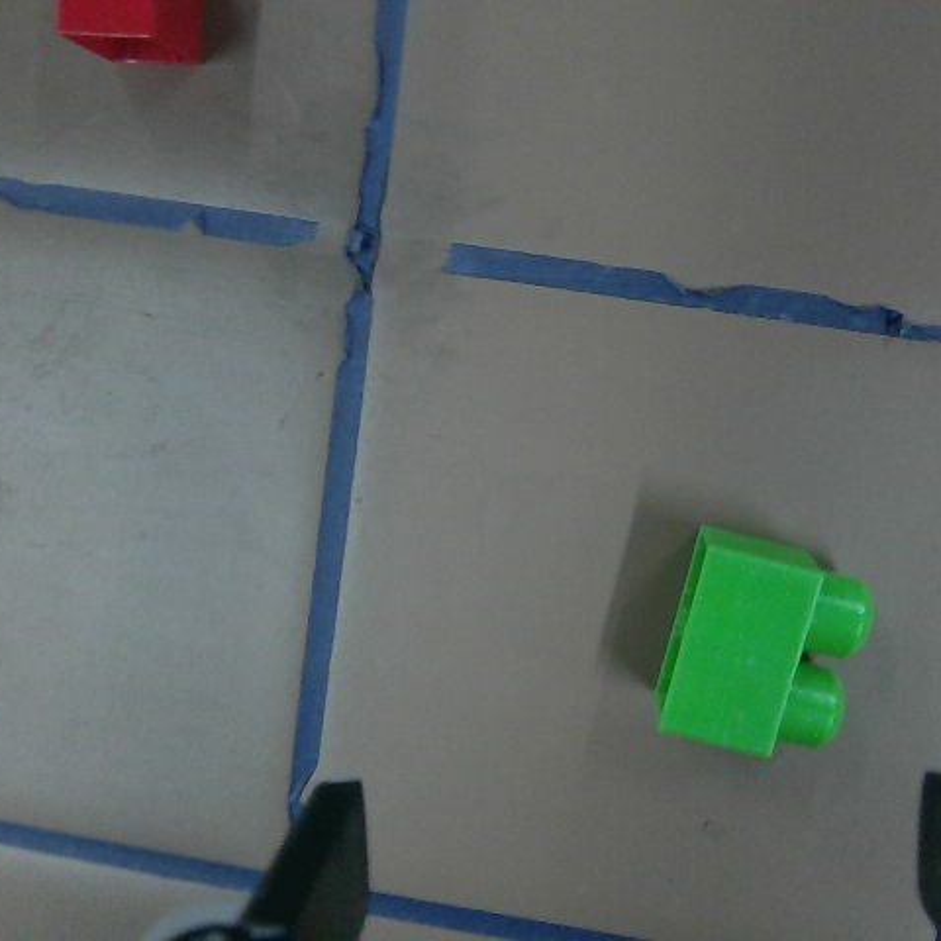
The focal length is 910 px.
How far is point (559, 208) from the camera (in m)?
0.301
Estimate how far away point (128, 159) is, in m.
0.310
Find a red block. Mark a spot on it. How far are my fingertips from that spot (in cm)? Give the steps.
Where the fingertips would meet: pixel (637, 798), depth ≈ 16.0 cm
Red block: pixel (124, 30), depth ≈ 27.2 cm
Forward = object depth - fingertip depth = 27.2 - 16.0 = 11.2 cm
Right of the fingertips ≈ -14.5 cm
Down from the fingertips ≈ -18.9 cm
Total distance = sqrt(forward^2 + right^2 + down^2) = sqrt(11.2^2 + (-14.5)^2 + (-18.9)^2) = 26.3 cm
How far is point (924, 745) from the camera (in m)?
0.319
